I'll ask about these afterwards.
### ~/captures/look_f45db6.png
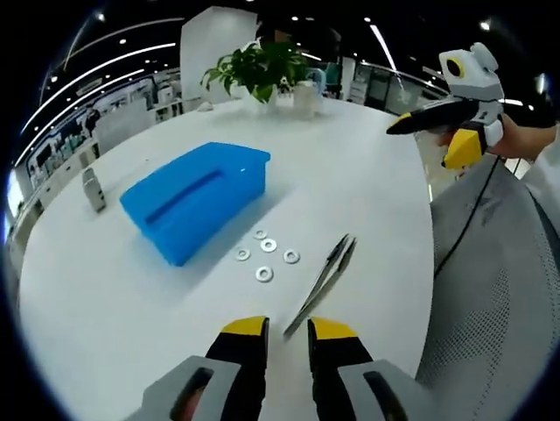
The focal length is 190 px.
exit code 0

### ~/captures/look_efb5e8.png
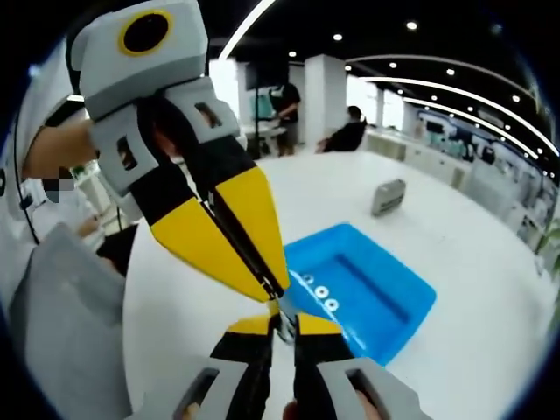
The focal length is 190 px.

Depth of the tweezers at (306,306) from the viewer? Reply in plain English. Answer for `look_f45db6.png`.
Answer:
The camera is 6 inches from the tweezers at (306,306).
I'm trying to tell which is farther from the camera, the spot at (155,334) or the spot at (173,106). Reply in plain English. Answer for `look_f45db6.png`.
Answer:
Looks like the spot at (173,106).
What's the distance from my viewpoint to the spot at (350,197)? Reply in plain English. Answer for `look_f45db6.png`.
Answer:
Approximately 10 inches.
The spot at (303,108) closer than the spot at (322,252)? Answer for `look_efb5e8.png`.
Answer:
No
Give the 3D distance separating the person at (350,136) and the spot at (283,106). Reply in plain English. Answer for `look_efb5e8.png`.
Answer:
My estimate is 39 inches.
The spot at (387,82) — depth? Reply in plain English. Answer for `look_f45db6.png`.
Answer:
Depth: 139 inches.
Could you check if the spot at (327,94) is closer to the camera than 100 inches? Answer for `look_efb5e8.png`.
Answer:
No
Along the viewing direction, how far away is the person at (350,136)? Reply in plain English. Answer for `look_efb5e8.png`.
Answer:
Roughly 62 inches.
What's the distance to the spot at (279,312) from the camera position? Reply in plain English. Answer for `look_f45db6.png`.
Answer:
Its depth is about 5 inches.
